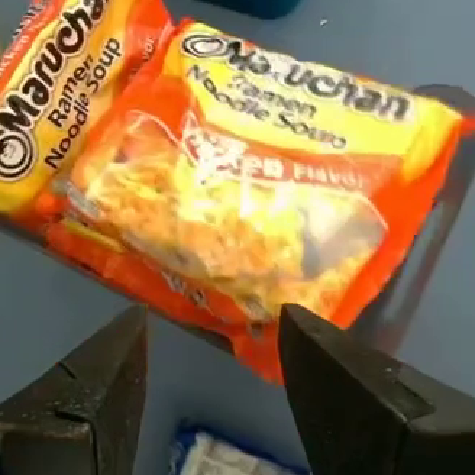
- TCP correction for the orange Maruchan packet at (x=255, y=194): 0.5 inches right; 0.7 inches up
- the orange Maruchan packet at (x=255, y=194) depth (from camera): 6.0 inches
